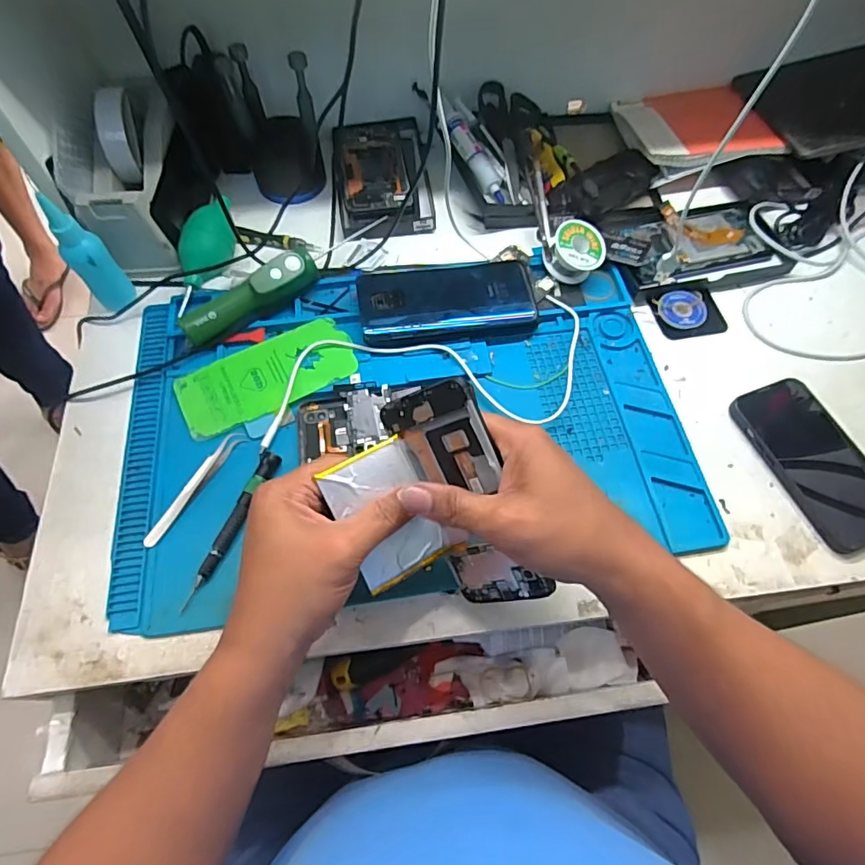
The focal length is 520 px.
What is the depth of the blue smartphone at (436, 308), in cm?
49.8
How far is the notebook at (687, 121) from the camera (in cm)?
60.3
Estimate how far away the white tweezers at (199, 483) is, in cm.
42.6
